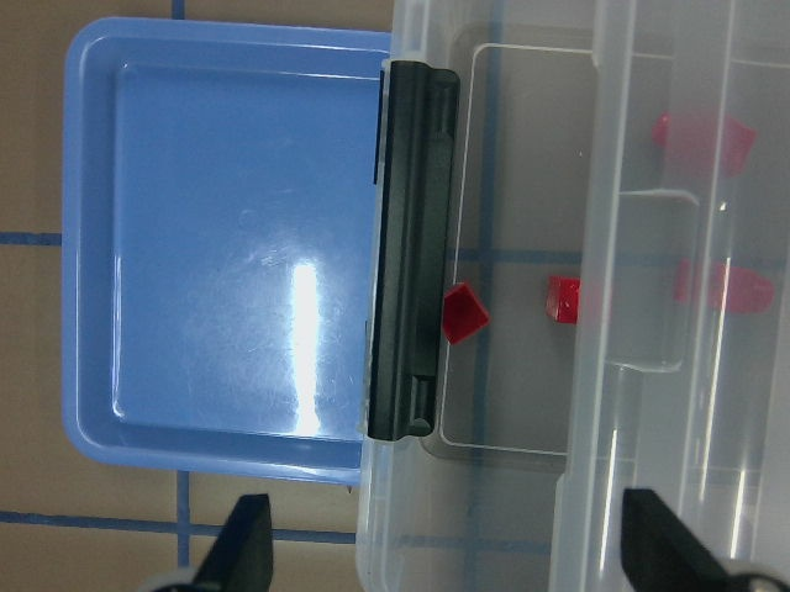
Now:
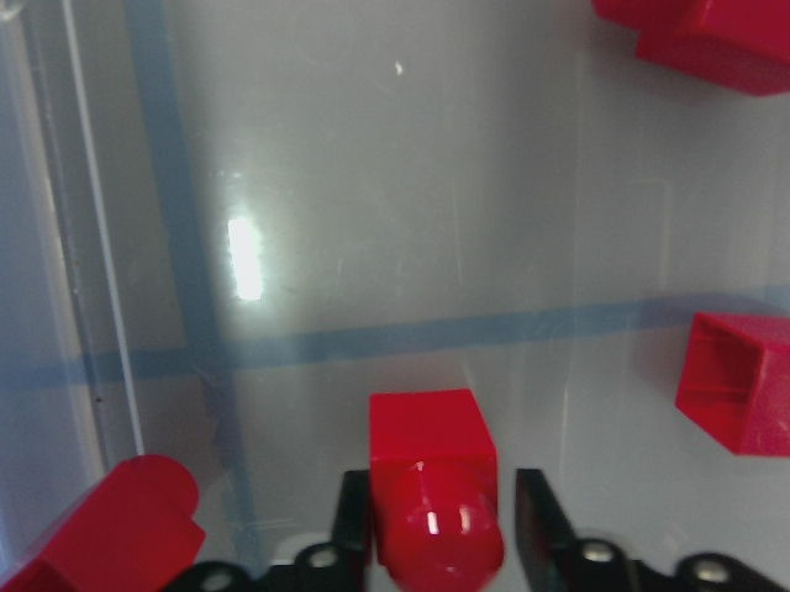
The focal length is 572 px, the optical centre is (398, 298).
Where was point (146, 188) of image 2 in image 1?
[478, 185]
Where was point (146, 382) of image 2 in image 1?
[460, 261]
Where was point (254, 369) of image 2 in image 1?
[503, 261]
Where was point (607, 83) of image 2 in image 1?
[656, 168]
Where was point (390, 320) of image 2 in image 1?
[560, 248]
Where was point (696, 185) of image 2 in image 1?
[688, 210]
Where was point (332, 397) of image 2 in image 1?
[532, 278]
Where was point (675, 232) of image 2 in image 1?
[679, 228]
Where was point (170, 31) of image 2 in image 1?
[499, 132]
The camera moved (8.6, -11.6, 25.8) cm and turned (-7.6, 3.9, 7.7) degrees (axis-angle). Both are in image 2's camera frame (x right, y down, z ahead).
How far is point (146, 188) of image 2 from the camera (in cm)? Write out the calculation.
Same point in image 1: (478, 185)
Lens distortion: small
Without the rotation = (478, 185) rotated by (7.6, -3.9, -7.7) degrees = (419, 97)
Shift in x = 419 - 146 = 273 px
Pixels from centre = 419 - 398 = 21 px
Depth = (focal length * move right - pixels from centre * move ahead) / shift = (572 * 8.6 - 21 * 25.8) / 273 = (4919.2 - 541.8) / 273 = 4377.4 / 273 = 16.0 cm
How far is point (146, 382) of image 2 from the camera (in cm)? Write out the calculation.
Same point in image 1: (460, 261)
Lens distortion: small
Without the rotation = (460, 261) rotated by (7.6, -3.9, -7.7) degrees = (411, 179)
Shift in x = 411 - 146 = 265 px
Pixels from centre = 411 - 398 = 13 px
Depth = (focal length * move right - pixels from centre * move ahead) / shift = (572 * 8.6 - 13 * 25.8) / 265 = (4919.2 - 335.4) / 265 = 4583.8 / 265 = 17.3 cm
